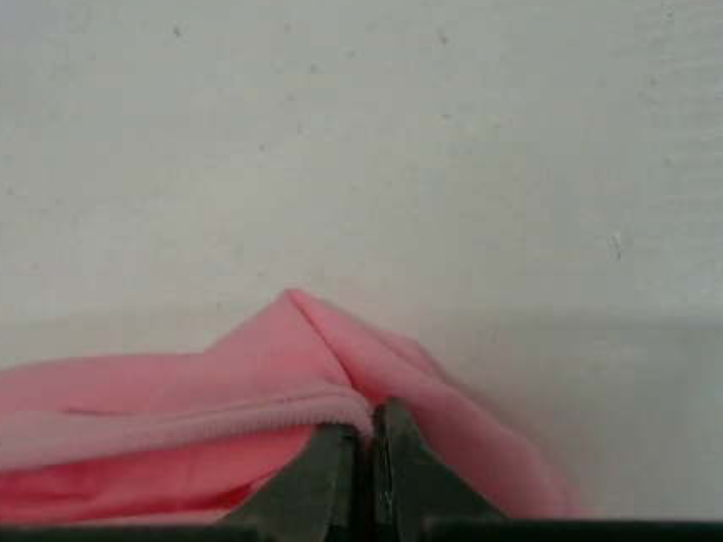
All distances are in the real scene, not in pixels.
The vector from pixel (194, 308) to pixel (686, 263) has a length of 148mm.
From where the picture was taken, pixel (681, 409) is about 147mm away.
The real-world distance between pixel (389, 425) and pixel (513, 445) is approximately 55mm.
From where the picture was taken, pixel (194, 308) is about 220mm away.
Measured from the camera, pixel (211, 502) sits behind pixel (389, 425) by 52mm.
